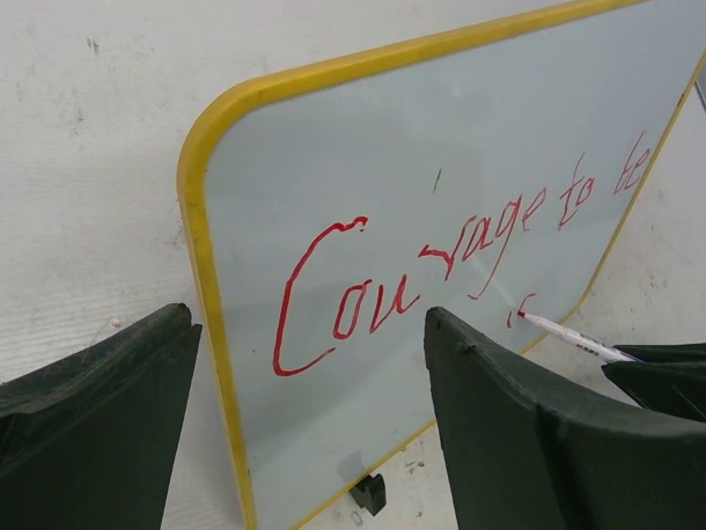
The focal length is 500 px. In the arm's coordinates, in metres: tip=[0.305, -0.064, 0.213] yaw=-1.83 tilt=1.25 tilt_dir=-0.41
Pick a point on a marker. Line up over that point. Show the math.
Marker: at (566, 333)
Going straight down, the gripper lands at: (265, 335)
Error right in the image ~ 0.238 m
Error up in the image ~ 0.033 m
Image right, in the arm's axes = (cos(yaw), sin(yaw)) = (cos(-1.83), sin(-1.83)) = (-0.256, -0.967)
Image up, in the arm's axes = (-sin(yaw), cos(yaw)) = (0.967, -0.256)
Move = error right * image right + error up * image up = 0.238 * (-0.256, -0.967) + 0.033 * (0.967, -0.256) = (-0.029, -0.239) m
New position = tip + move = (0.305, -0.064) + (-0.029, -0.239) = (0.276, -0.303) m
Length of the move = sqrt((-0.029)**2 + (-0.239)**2) = 0.241 m
Lined up before the move (within 0.02 m)? 0.241 >= 0.02, so no
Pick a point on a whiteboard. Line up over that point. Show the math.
Whiteboard: at (413, 174)
Going straight down, the gripper lands at: (265, 335)
Error right in the image ~ 0.042 m
Error up in the image ~ 0.059 m
Image right, in the arm's axes = (cos(yaw), sin(yaw)) = (cos(-1.83), sin(-1.83)) = (-0.256, -0.967)
Image up, in the arm's axes = (-sin(yaw), cos(yaw)) = (0.967, -0.256)
Move = error right * image right + error up * image up = 0.042 * (-0.256, -0.967) + 0.059 * (0.967, -0.256) = (0.046, -0.056) m
New position = tip + move = (0.305, -0.064) + (0.046, -0.056) = (0.351, -0.120) m
Length of the move = sqrt(0.046**2 + (-0.056)**2) = 0.072 m
Lined up before the move (within 0.02 m)? 0.072 >= 0.02, so no
